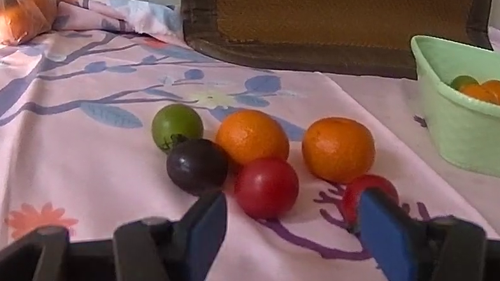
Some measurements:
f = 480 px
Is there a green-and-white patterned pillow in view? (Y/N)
N
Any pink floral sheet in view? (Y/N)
Y
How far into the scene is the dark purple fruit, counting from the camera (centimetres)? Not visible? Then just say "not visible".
21.3 cm
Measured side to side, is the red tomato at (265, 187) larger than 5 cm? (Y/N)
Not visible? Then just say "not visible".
N
